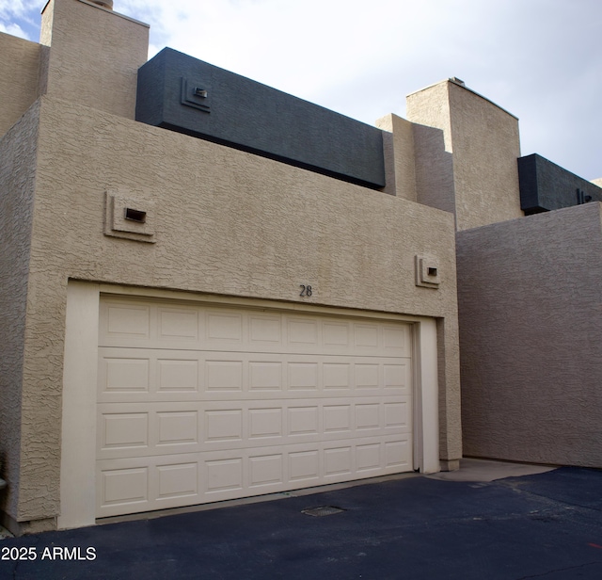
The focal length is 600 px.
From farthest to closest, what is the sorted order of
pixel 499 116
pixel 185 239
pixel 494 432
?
pixel 499 116 → pixel 494 432 → pixel 185 239

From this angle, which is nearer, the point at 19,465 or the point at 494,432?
the point at 19,465

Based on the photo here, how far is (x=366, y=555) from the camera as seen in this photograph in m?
5.29

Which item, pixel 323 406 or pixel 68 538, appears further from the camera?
pixel 323 406

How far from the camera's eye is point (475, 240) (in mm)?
11453

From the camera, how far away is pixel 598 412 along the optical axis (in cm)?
950

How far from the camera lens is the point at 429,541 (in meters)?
5.73

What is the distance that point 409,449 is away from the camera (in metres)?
9.16

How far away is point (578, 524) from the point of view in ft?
21.1

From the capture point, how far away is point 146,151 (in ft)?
21.6

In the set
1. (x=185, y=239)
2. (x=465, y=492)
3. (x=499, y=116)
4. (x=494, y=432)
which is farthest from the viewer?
(x=499, y=116)

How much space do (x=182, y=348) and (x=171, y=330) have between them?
24 cm

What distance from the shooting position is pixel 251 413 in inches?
288

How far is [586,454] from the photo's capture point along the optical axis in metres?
9.62

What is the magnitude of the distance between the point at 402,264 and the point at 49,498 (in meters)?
5.76

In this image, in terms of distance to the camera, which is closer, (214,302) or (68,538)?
(68,538)

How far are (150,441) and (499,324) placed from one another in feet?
22.6

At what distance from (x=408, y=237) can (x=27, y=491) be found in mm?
6243

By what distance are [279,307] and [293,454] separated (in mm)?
1884

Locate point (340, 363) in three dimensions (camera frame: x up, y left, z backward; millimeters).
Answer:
(-1028, -557, -8391)

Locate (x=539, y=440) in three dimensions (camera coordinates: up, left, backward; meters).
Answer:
(-2.53, -4.02, -10.16)

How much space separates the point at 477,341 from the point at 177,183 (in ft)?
22.2

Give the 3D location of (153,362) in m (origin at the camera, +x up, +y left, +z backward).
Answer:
(-0.80, 1.61, -6.59)
